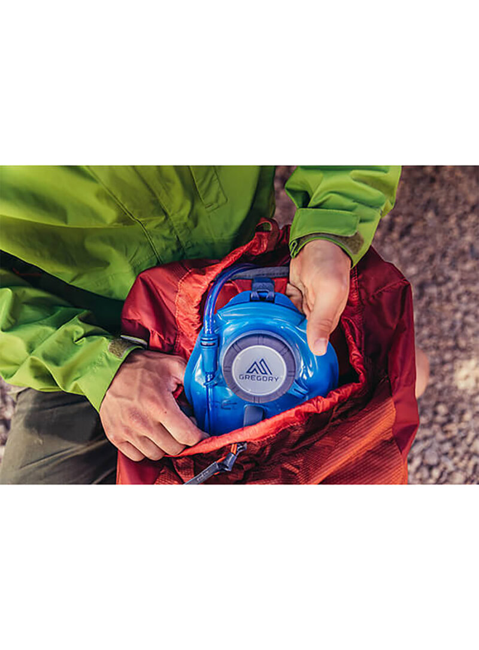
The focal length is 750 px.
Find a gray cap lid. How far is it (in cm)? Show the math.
Pixel: (259, 367)
Edges: (222, 363), (296, 372)
Size in the image = √((296 - 222)² + (372 - 363)²) = 75 px
True size ≈ 9.3 cm
Depth = focal length · true size / size in the image = 750 · 9.3 / 75 = 93.0 cm
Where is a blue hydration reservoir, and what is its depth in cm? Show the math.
Pixel: (253, 356)
Edges: (232, 430), (279, 267)
Size in the image = √((279 - 232)² + (430 - 267)²) = 170 px
True size ≈ 21.4 cm
Depth = focal length · true size / size in the image = 750 · 21.4 / 170 = 94.4 cm
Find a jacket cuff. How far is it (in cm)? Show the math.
Pixel: (327, 231)
Edges: (292, 224), (363, 237)
Size in the image = √((363 - 292)² + (237 - 224)²) = 72 px
True size ≈ 9.3 cm
Depth = focal length · true size / size in the image = 750 · 9.3 / 72 = 96.9 cm
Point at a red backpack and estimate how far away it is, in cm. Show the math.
Pixel: (312, 425)
Edges: (122, 321), (417, 420)
Size in the image = √((417 - 122)² + (420 - 321)²) = 311 px
True size ≈ 40.9 cm
Depth = focal length · true size / size in the image = 750 · 40.9 / 311 = 98.6 cm
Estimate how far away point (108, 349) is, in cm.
102.0
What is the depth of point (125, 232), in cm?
106.5
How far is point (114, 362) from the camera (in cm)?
101.5
